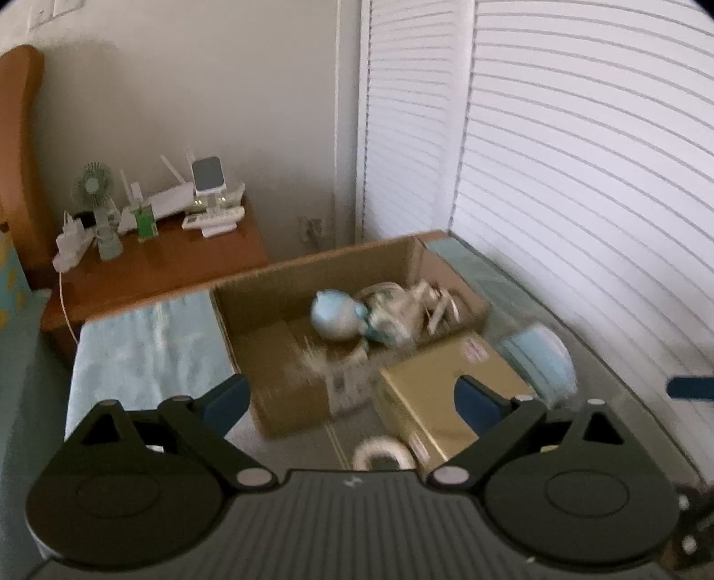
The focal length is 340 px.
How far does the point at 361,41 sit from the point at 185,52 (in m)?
0.442

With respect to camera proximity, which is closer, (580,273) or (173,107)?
(580,273)

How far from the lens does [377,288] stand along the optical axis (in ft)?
1.242

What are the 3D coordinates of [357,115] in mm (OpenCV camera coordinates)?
(4, -486, 843)

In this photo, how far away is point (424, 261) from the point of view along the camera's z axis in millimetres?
362

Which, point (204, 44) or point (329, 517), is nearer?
point (329, 517)

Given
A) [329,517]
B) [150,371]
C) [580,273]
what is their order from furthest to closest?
[580,273]
[150,371]
[329,517]

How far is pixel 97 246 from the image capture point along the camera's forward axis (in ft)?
1.960

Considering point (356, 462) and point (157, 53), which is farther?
point (157, 53)

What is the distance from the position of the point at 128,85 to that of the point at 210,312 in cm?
67.5

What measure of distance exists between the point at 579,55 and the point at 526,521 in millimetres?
423

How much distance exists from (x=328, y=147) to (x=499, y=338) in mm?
761

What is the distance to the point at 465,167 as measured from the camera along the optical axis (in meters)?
0.489

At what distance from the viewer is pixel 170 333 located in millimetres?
333

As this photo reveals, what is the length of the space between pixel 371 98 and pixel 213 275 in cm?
59.6

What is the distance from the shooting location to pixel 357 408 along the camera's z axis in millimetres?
268

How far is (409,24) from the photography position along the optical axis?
522mm

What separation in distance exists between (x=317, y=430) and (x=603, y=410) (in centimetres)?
22.5

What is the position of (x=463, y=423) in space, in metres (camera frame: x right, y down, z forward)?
(0.069, 0.086, 0.197)

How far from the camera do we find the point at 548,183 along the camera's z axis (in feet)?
1.158

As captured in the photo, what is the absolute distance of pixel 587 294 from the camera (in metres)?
0.335

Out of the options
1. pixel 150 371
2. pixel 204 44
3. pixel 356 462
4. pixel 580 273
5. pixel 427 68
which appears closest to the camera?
pixel 356 462

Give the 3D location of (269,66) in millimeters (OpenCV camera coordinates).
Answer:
(-220, -572, 692)
